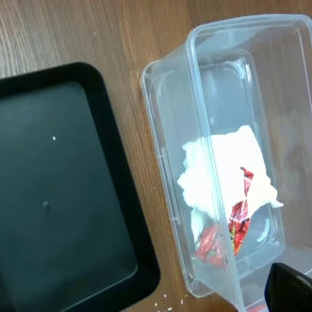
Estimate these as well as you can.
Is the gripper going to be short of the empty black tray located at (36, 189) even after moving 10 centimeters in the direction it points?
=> Yes.
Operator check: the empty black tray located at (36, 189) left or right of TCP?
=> left
